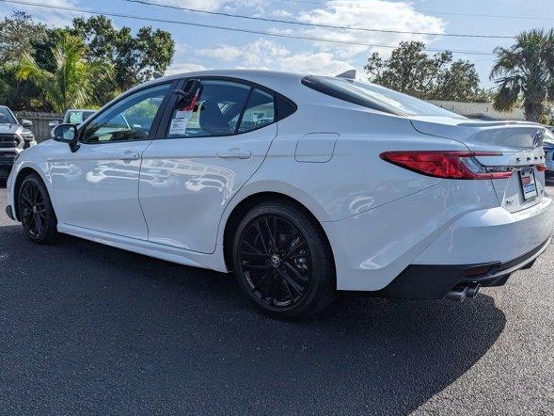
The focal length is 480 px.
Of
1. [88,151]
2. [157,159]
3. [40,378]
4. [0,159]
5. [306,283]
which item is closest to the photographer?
[40,378]

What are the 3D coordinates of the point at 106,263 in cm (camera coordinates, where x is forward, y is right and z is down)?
(433, -154, 50)

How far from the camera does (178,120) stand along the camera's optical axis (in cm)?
359

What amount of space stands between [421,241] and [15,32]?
150 feet

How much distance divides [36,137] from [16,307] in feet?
65.0

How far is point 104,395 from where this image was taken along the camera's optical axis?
2.28 metres

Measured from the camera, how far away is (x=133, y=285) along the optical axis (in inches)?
148

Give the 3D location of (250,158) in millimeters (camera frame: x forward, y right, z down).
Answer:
(3057, -168, -316)

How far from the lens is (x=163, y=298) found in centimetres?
350

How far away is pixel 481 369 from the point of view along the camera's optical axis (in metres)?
2.58

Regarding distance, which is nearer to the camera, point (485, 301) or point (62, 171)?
point (485, 301)

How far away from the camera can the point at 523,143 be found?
2871mm

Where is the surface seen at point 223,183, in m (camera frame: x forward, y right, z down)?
(3.16, -0.35, -0.16)

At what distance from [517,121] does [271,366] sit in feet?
6.99

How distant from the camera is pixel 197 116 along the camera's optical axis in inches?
139

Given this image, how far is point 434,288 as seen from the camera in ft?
8.31

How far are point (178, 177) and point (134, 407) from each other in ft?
5.43

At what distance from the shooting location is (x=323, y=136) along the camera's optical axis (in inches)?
111

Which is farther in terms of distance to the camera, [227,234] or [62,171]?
[62,171]

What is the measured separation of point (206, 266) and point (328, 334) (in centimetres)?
99

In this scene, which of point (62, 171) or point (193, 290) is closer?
point (193, 290)

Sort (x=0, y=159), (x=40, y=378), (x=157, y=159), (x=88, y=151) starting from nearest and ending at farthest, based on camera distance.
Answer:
(x=40, y=378), (x=157, y=159), (x=88, y=151), (x=0, y=159)

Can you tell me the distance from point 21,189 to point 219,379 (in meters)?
3.60
